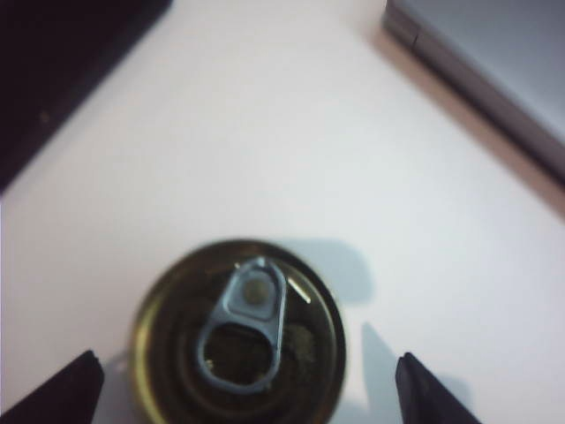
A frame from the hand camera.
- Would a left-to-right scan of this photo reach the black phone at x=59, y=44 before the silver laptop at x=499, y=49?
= yes
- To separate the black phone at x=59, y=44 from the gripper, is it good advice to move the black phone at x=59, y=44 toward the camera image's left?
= yes
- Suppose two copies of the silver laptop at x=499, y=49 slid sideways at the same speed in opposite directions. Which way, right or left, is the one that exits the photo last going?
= left
